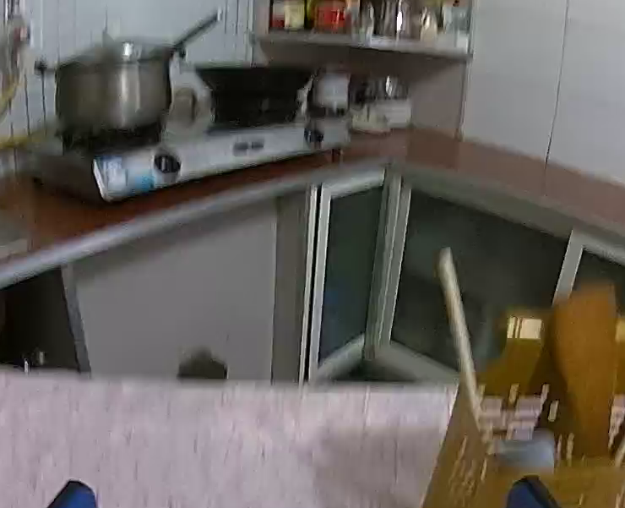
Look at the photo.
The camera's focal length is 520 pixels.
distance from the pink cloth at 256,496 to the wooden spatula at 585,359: 240 millimetres
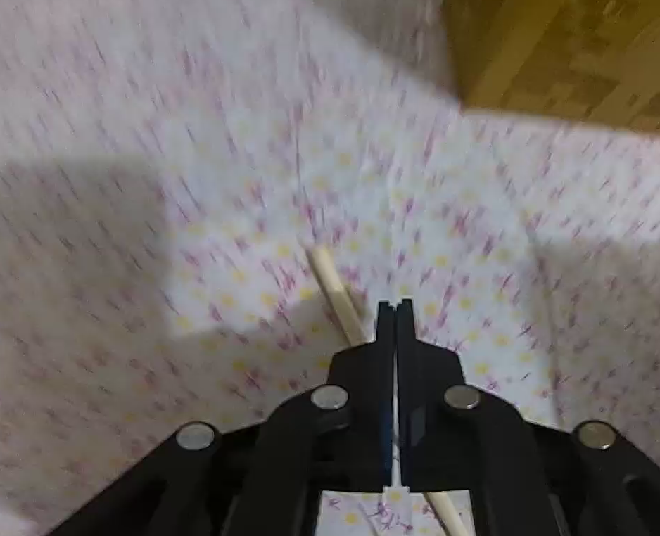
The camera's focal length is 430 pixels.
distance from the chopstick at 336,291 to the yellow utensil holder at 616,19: 145 millimetres
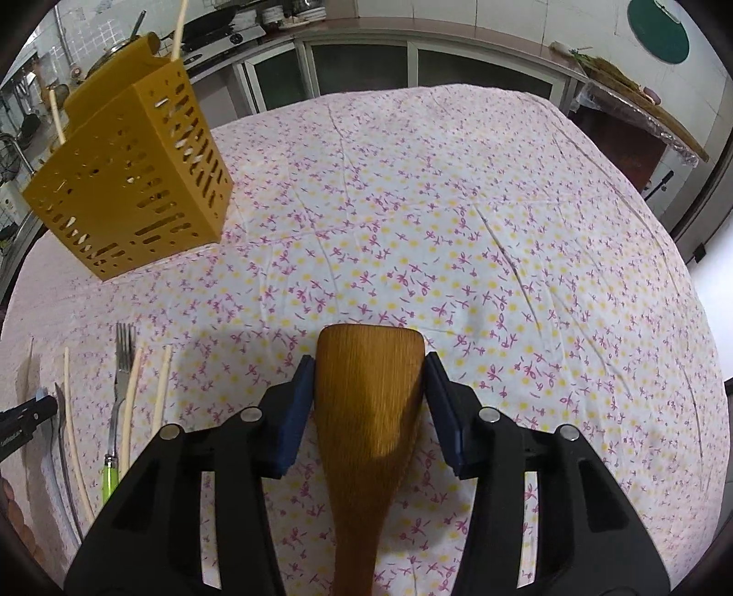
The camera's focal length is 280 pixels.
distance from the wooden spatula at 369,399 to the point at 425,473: 44 millimetres
